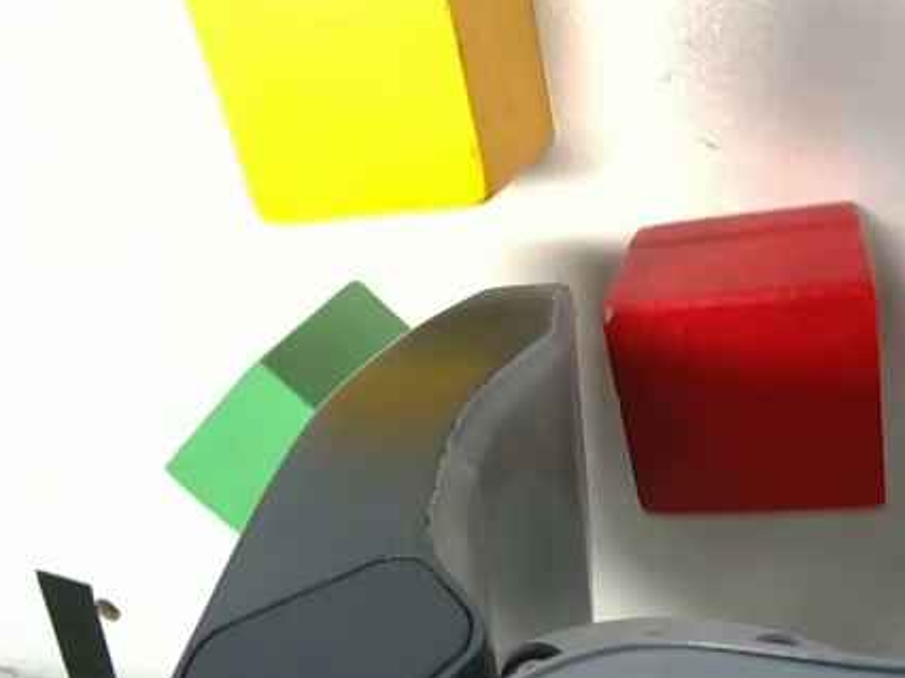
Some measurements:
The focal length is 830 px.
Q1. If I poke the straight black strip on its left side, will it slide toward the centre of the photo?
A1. yes

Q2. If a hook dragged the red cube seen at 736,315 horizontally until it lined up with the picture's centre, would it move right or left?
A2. left

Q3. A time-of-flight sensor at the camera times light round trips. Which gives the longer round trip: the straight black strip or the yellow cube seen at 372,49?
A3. the straight black strip

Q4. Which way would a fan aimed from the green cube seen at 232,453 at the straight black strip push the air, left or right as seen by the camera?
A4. left

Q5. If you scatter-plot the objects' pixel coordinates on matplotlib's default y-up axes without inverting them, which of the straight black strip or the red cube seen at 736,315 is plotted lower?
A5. the red cube

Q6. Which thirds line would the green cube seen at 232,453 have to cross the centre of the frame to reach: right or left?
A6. right

